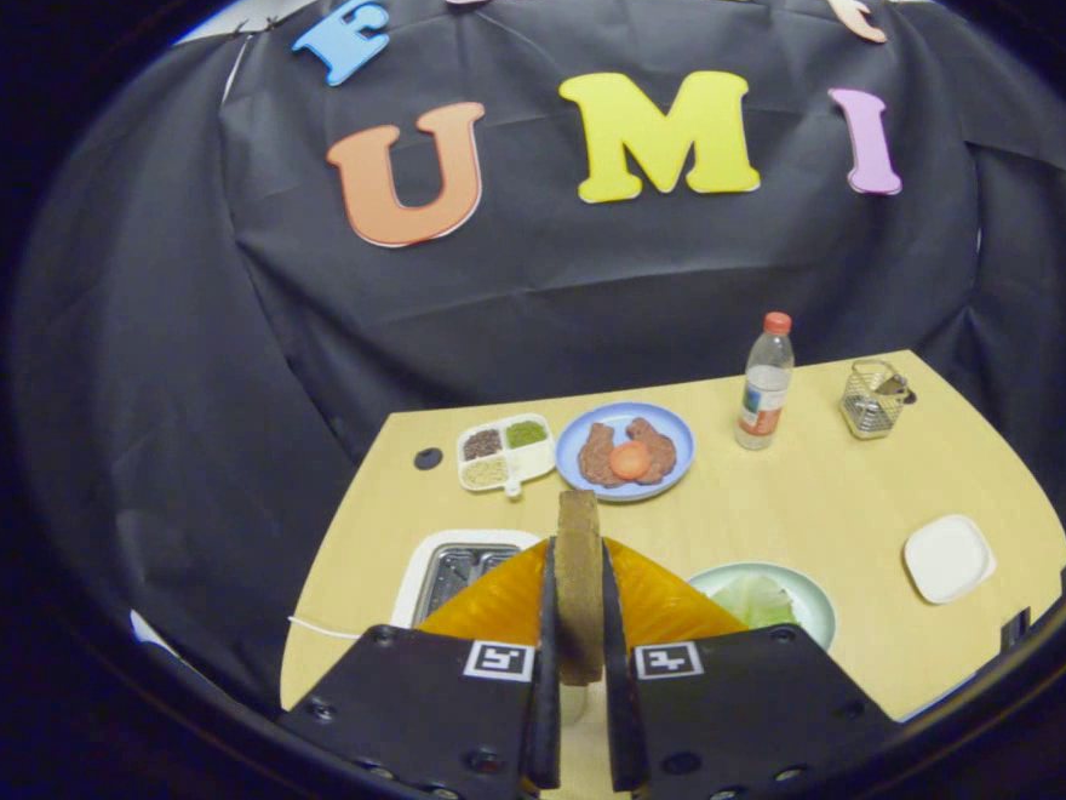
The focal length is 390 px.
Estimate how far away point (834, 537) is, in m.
0.377
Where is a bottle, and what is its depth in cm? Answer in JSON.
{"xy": [771, 361], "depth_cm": 46.2}
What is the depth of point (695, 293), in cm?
76.0
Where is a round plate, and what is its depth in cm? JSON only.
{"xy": [808, 598], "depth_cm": 29.5}
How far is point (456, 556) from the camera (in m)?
0.276
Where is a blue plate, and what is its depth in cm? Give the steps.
Position in the image: (614, 413)
Edge pixels: (556, 451), (694, 451)
Size in the image = 694 - 556 = 138 px
Real size ≈ 20.6 cm
Depth = focal length * real size / size in the image = 390 * 20.6 / 138 = 58.2 cm
